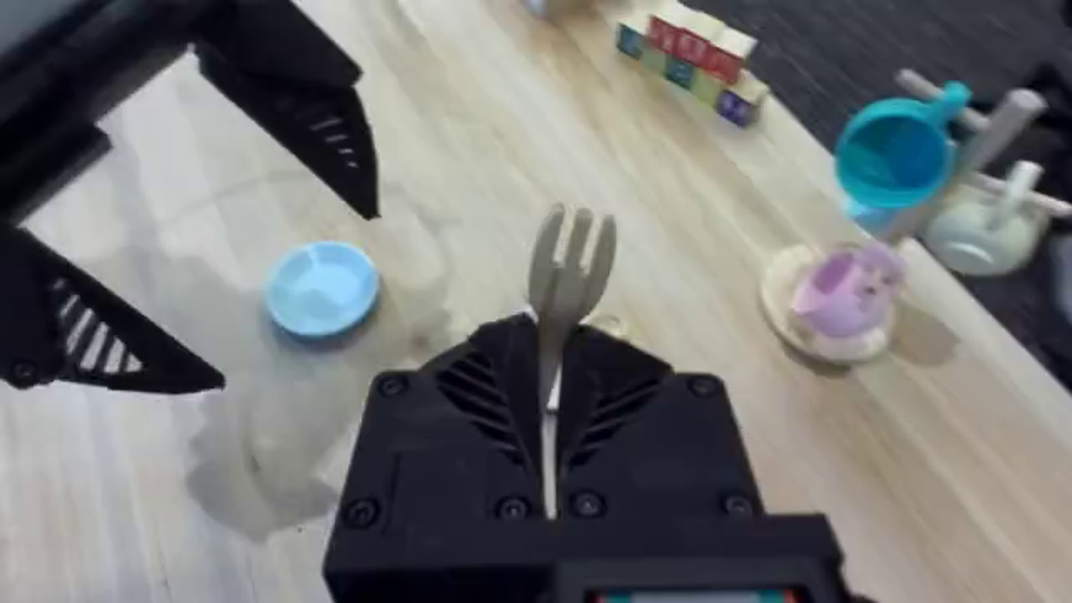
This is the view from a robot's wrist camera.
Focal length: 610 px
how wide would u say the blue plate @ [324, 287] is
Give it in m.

About 0.081 meters

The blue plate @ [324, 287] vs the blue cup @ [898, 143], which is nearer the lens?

The blue cup

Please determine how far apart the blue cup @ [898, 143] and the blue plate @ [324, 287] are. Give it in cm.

About 38.4 centimeters

